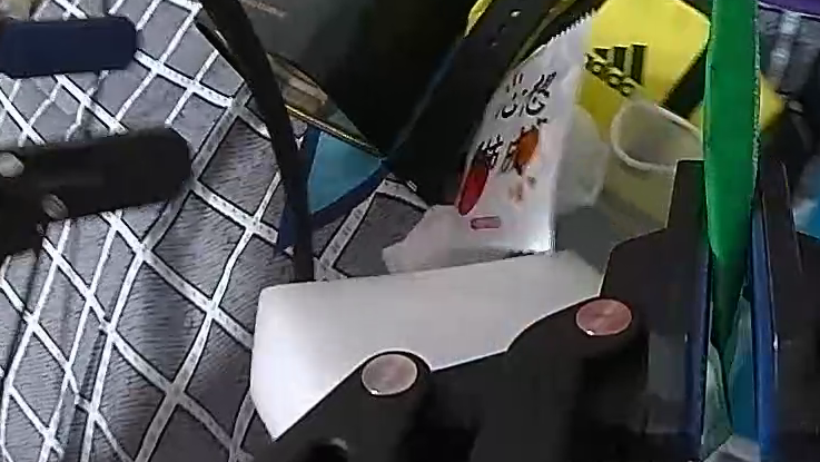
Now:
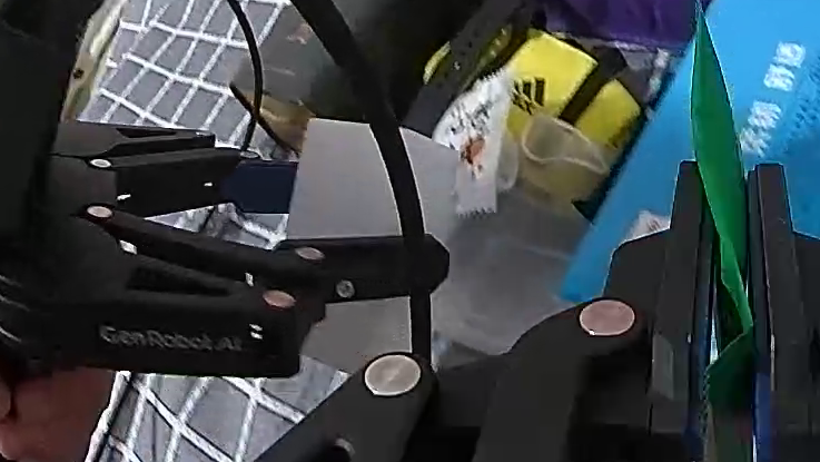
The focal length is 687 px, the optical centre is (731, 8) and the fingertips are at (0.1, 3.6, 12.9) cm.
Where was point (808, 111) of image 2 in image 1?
out of view
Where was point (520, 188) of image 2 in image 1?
[606, 204]
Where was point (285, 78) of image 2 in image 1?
[276, 21]
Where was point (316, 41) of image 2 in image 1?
out of view
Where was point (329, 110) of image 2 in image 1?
[322, 69]
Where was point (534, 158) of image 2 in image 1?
[630, 162]
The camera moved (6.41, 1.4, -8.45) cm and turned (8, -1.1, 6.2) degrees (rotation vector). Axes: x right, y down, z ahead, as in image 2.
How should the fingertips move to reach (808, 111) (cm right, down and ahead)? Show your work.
In image 1: out of view, so can't triangulate
Depth: about 23.1 cm
Right of the camera = (x - centre x) * depth / focal length = (808 - 731) * 23.1 / 687 = 2.6 cm
Down from the camera = (y - centre y) * depth / focal length = (111 - 8) * 23.1 / 687 = 3.5 cm
Offset = (right, down, depth) - fingertips = (2.6, 3.5, 23.1) - (0.1, 3.6, 12.9) = (2.5, -0.1, 10.2) cm
Would the fingertips close on that exact spot? no
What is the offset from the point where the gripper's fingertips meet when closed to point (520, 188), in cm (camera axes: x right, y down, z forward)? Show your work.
In image 1: (606, 204)
Lens distortion: small
With the camera's turn undone = (606, 204) rotated by (-8, 1.1, -6.2) degrees = (642, 324)
Disparity in y = 324 - 188 = 136 px
Pixels from centre = 324 - 8 = 316 px
Depth = (focal length * move down - pixels from centre * move ahead) / disparity = (687 * 1.4 - 316 * (-8.45)) / 136 = (961.8 - (-2670.2)) / 136 = 3632 / 136 = 26.7 cm
Right of the camera: about -8.7 cm
Down from the camera: about 7.4 cm
Offset = (right, down, depth) - fingertips = (-8.7, 7.4, 26.7) - (0.1, 3.6, 12.9) = (-8.8, 3.8, 13.8) cm
Would the fingertips close on that exact spot? no
